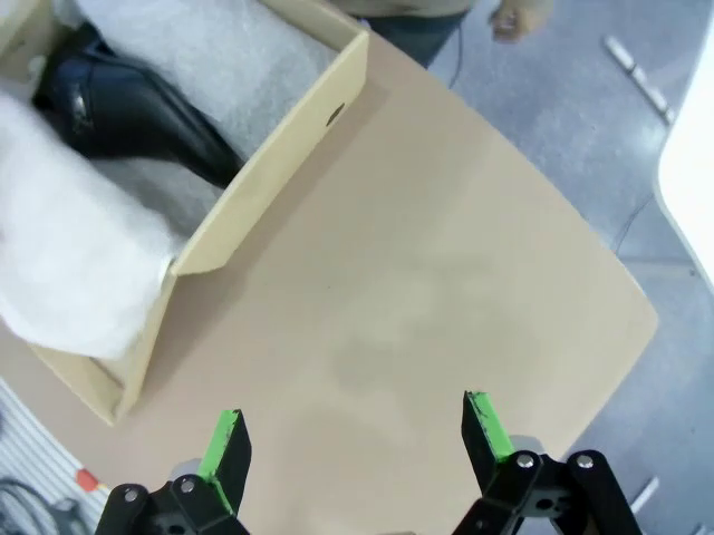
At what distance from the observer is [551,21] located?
1197mm

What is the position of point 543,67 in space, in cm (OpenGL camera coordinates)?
(67.8, 76.0, -121.5)

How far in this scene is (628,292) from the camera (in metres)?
0.383

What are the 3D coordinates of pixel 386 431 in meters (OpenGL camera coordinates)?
(0.031, -0.154, -0.385)

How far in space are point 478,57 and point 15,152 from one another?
1.365 metres

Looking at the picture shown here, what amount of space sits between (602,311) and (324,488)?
35.5cm

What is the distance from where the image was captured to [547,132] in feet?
4.055

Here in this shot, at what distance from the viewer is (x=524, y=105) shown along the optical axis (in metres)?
1.227

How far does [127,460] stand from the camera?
382mm

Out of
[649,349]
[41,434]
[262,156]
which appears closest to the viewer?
[262,156]

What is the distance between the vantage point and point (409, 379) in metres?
0.381

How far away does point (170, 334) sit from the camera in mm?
371

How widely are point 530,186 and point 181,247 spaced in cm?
32.0

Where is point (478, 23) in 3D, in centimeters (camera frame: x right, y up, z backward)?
(43.4, 90.3, -119.8)

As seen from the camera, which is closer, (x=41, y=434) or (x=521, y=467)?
(x=521, y=467)

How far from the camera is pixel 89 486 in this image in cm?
42.3

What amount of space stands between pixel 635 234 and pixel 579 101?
0.538m

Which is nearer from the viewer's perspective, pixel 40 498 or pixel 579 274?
pixel 579 274

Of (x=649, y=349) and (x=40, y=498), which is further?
(x=649, y=349)

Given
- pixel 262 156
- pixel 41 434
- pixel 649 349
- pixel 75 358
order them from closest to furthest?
pixel 262 156 → pixel 75 358 → pixel 41 434 → pixel 649 349

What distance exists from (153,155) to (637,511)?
2237 mm

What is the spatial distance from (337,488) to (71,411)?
32.2cm

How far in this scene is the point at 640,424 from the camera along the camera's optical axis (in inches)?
52.65
